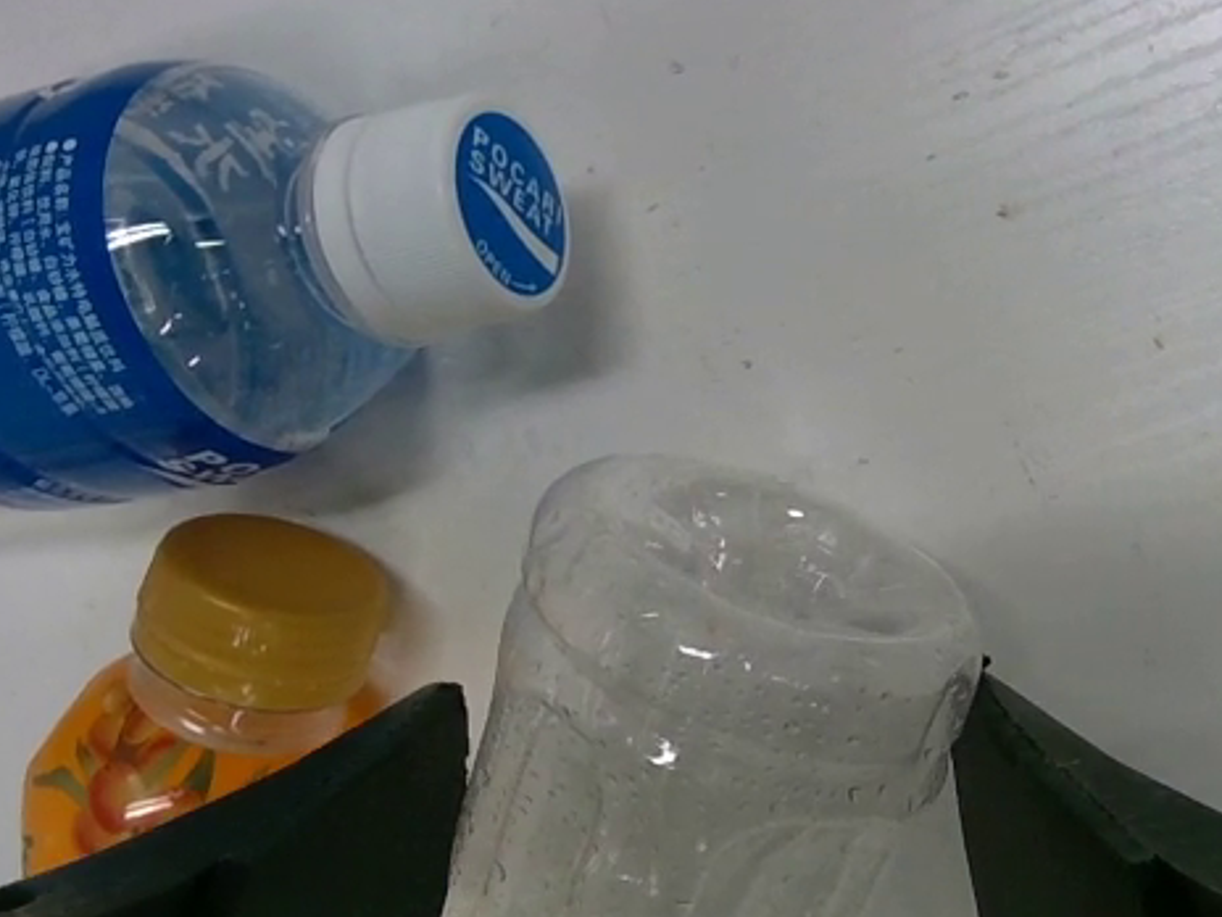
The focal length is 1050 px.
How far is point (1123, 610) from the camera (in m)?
0.152
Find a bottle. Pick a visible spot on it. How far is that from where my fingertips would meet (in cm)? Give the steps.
Where the fingertips would meet: pixel (711, 701), depth ≈ 14.9 cm
Bottle: pixel (167, 270), depth ≈ 14.0 cm
Forward = object depth - fingertip depth = 14.0 - 14.9 = -0.9 cm
Right of the fingertips ≈ -7.4 cm
Down from the fingertips ≈ -5.9 cm
Distance = sqrt(forward^2 + right^2 + down^2) = sqrt((-0.9)^2 + (-7.4)^2 + (-5.9)^2) = 9.5 cm
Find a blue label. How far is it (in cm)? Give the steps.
Position in the image: (506, 177)
Edge pixels: (481, 114), (541, 294)
Size in pixels = sqrt((541 - 481)^2 + (294 - 114)^2) = 190 px
Actual size ≈ 2.4 cm
Distance = focal length * actual size / size in pixels = 1050 * 2.4 / 190 = 13.3 cm
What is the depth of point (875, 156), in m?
0.151
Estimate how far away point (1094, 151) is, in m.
0.140
